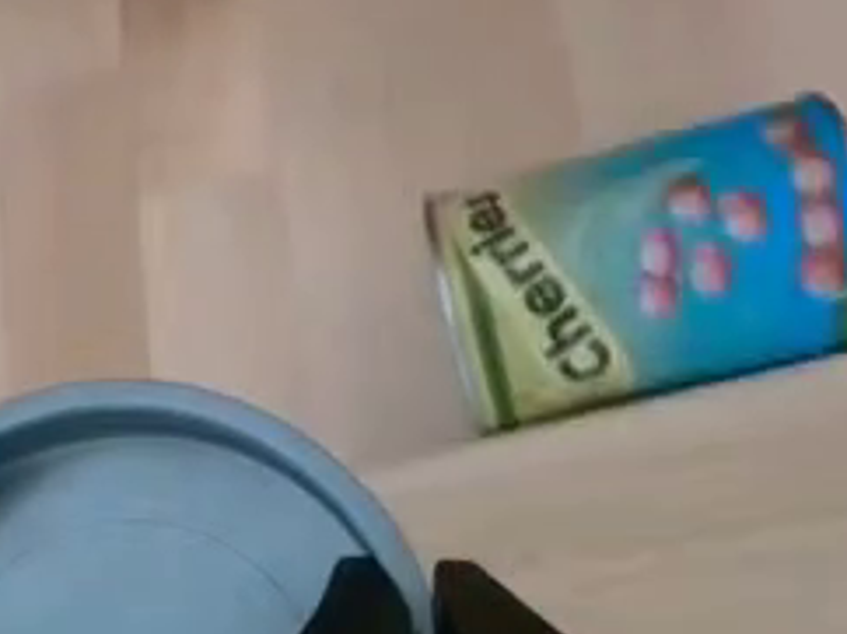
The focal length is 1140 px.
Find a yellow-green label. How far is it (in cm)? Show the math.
Pixel: (551, 366)
Edge pixels: (506, 201), (560, 411)
Apparent span = √((560 - 506)² + (411 - 201)²) = 217 px
True span ≈ 5.2 cm
Distance from the camera = focal length · true span / apparent span = 1140 · 5.2 / 217 = 27.3 cm
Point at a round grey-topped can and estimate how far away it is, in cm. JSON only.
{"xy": [75, 569], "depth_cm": 11.6}
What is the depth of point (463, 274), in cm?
26.9
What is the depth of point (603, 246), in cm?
26.2
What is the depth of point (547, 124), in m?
0.339
